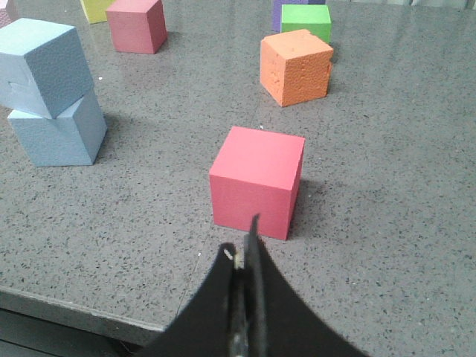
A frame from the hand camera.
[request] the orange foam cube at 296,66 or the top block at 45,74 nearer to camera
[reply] The top block
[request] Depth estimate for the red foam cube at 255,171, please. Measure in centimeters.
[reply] 26.7 centimetres
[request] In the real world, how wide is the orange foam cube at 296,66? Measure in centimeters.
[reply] 8.4 centimetres
